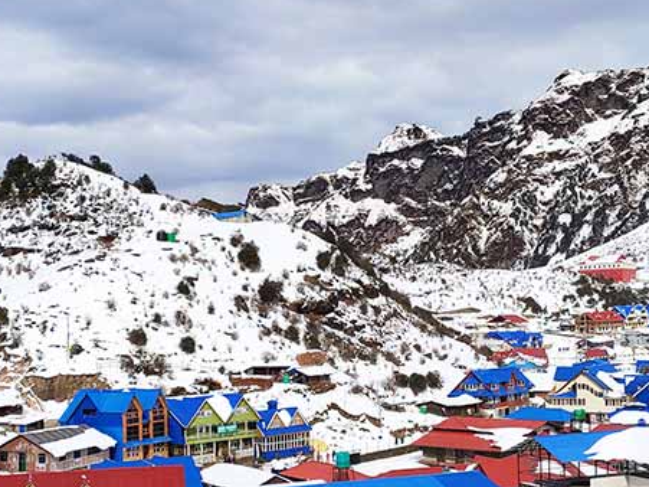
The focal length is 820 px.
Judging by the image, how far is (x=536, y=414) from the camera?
210 feet

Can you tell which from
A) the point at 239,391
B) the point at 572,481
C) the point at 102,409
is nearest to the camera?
the point at 572,481

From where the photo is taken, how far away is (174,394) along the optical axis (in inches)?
2815

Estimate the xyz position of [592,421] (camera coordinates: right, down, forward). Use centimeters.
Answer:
(2156, 1440, 6380)

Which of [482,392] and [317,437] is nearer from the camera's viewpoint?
[317,437]

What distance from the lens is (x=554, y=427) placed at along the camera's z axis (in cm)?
6089

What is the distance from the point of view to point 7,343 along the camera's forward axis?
264 feet

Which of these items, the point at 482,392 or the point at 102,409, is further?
the point at 482,392

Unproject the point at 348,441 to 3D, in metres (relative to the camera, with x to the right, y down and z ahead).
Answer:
(1.90, 15.27, 61.28)

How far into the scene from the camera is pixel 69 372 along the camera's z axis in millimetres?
74735

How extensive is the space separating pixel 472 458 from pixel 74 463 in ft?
83.1

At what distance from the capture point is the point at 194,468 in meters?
43.1

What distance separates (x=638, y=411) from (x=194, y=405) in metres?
33.7

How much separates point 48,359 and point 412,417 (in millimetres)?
34680

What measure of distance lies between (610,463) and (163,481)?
22.6 metres

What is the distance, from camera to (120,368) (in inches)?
3011

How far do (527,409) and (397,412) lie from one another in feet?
43.0

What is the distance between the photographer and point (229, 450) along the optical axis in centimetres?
5880

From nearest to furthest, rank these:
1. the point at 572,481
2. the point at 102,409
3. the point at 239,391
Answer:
the point at 572,481 → the point at 102,409 → the point at 239,391

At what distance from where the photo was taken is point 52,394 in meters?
71.3

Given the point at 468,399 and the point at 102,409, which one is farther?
the point at 468,399

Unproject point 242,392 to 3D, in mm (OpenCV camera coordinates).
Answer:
(-6926, 12816, 68689)

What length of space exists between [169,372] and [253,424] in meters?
20.4
